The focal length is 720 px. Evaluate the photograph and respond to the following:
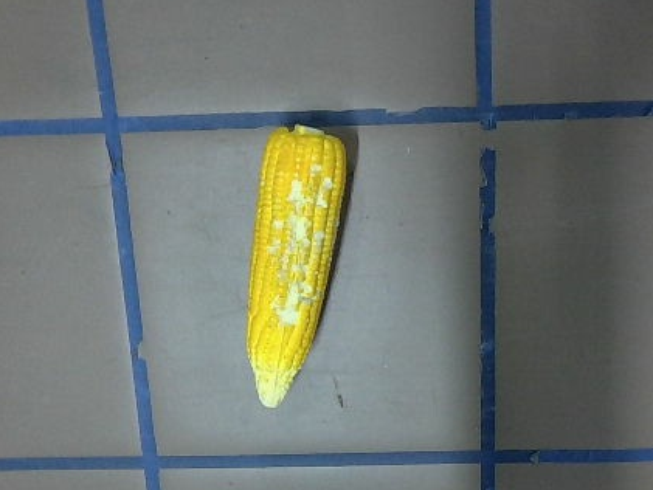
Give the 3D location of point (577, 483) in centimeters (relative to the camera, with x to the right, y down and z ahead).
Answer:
(17.9, 17.0, 49.6)

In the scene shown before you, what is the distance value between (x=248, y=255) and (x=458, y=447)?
200 mm

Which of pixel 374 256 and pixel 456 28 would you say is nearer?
pixel 456 28

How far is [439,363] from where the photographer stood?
0.488m

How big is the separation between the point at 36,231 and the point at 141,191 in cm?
7.8

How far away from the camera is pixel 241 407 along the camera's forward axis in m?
0.513

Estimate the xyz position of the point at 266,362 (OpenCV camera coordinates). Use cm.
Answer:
(-3.8, 7.4, 46.0)

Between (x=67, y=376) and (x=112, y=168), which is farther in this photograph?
(x=67, y=376)

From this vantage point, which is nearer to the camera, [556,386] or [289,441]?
[556,386]

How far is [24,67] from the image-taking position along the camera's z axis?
475mm

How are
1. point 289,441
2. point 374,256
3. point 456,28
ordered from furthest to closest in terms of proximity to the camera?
point 289,441 → point 374,256 → point 456,28

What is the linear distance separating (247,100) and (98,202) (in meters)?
0.122

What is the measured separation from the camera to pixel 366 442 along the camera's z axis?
1.667 ft

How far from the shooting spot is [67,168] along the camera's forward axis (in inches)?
19.20

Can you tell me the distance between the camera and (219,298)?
0.497 meters

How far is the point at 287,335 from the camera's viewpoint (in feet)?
1.484

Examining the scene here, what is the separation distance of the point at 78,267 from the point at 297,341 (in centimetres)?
16.2

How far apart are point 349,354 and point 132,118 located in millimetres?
210

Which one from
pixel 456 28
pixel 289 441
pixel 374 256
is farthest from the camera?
pixel 289 441

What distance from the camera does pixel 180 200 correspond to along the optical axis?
0.484 m

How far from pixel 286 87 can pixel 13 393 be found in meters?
0.292

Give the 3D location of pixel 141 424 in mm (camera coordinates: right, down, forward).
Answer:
(-131, 128, 525)

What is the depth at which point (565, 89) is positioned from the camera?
43.7 centimetres
